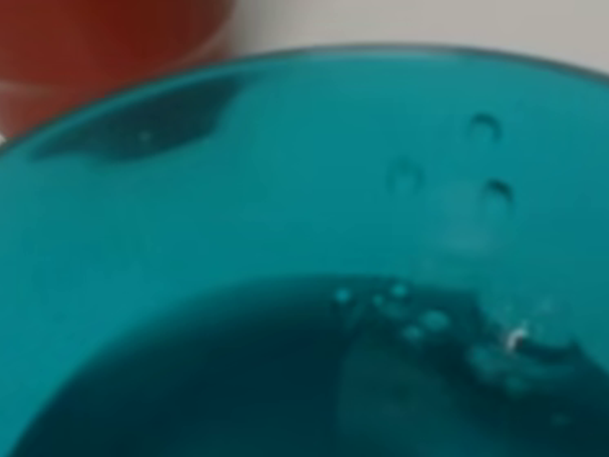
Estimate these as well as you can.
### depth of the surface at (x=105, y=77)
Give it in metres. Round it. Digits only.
0.27

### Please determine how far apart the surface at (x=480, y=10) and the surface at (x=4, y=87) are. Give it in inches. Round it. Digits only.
6

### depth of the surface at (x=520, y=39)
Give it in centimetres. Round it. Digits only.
32

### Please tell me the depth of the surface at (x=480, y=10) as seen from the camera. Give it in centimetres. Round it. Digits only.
34

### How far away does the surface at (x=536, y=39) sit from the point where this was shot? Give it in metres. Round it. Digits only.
0.32

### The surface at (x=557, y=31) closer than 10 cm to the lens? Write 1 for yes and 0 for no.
0

